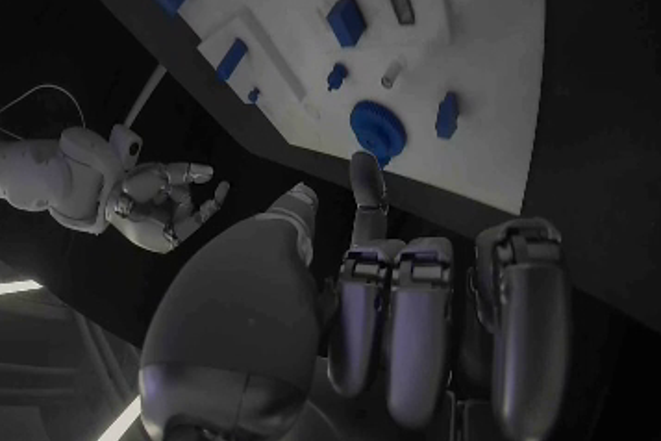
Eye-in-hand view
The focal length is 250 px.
<question>Would the blue block near <347, 21> need a longer hook than the blue gear to pull it in to the camera?</question>
<answer>no</answer>
<question>If the camera faces along -z, as in OpenGL, which would have the larger z coordinate, the blue gear or the blue block near <347, 21>?</question>
<answer>the blue block</answer>
<question>Trimming the picture strip by strip from its bottom, does the blue gear survive longer than the blue block near <347, 21>?</question>
<answer>no</answer>
